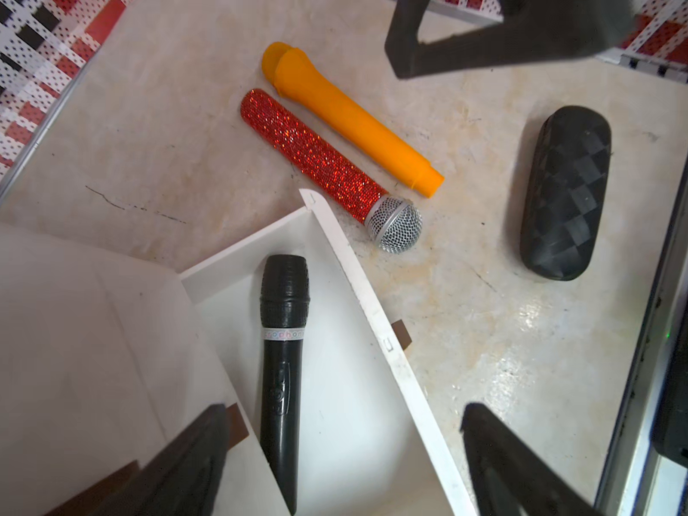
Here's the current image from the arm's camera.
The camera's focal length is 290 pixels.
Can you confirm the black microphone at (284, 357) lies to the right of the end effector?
No.

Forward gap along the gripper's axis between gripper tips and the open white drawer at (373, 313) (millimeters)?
Around 110 mm forward.

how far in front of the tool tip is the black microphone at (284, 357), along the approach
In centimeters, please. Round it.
12 cm forward.

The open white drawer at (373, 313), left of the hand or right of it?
Right.

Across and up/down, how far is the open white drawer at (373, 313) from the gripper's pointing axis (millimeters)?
Go 22 mm right and 44 mm down.

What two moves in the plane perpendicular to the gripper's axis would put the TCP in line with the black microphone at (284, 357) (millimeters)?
The gripper should go 50 mm left and 93 mm down.

